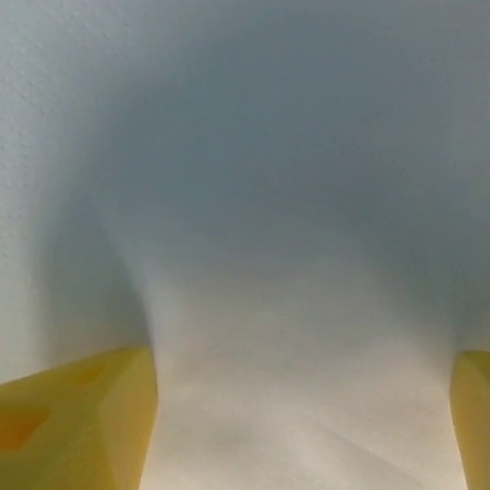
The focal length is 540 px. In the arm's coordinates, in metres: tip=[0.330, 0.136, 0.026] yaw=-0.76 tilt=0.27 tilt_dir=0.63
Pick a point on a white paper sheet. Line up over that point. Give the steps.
White paper sheet: at (340, 118)
Going straight down, the gripper lands at: (301, 363)
Offset right in the image ≈ 0.007 m
Offset up in the image ≈ 0.045 m
Image right, in the arm's axes = (cos(yaw), sin(yaw)) = (cos(-0.76), sin(-0.76)) = (0.725, -0.689)
Image up, in the arm's axes = (-sin(yaw), cos(yaw)) = (0.689, 0.725)
Move = offset right * image right + offset up * image up = 0.007 * (0.725, -0.689) + 0.045 * (0.689, 0.725) = (0.036, 0.028) m
Target = tip + move = (0.330, 0.136) + (0.036, 0.028) = (0.366, 0.164) m
Length of the move = sqrt(0.036^2 + 0.028^2) = 0.046 m
Lined up to begin with (within 0.02 m)? 0.046 >= 0.02, so no
